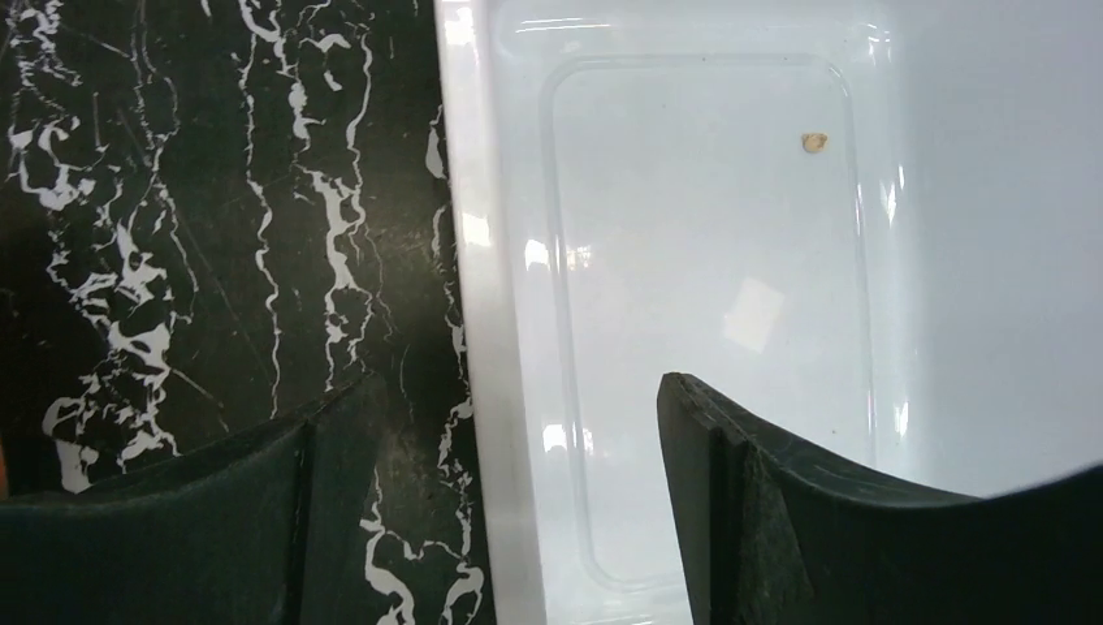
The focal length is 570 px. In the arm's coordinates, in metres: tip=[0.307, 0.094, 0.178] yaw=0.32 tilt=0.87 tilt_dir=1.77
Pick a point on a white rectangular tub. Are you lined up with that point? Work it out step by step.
White rectangular tub: at (860, 276)
Going straight down, the gripper lands at: (511, 373)
Error right in the picture ≈ 0.236 m
Error up in the picture ≈ 0.042 m
Picture right, in the arm's axes = (cos(yaw), sin(yaw)) = (cos(0.32), sin(0.32)) = (0.949, 0.315)
Picture up, in the arm's axes = (-sin(yaw), cos(yaw)) = (-0.315, 0.949)
Move = error right × picture right + error up × picture up = 0.236 × (0.949, 0.315) + 0.042 × (-0.315, 0.949) = (0.211, 0.114) m
Goal = tip + move = (0.307, 0.094) + (0.211, 0.114) = (0.518, 0.208) m
Distance to move = √(0.211² + 0.114²) = 0.240 m
Lined up (within 0.02 m)? 0.240 ≥ 0.02, so no
